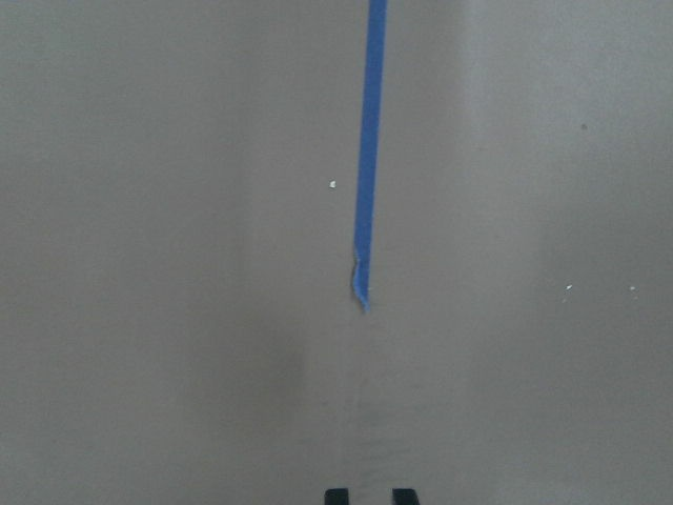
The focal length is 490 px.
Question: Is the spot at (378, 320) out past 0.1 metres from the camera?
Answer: yes

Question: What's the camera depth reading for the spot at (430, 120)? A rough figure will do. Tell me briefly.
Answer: Maybe 0.27 metres.

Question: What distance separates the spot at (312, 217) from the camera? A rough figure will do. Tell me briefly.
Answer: 0.27 metres, roughly.

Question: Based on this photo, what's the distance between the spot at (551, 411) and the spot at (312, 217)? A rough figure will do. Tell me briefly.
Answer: I'd say 0.17 metres.

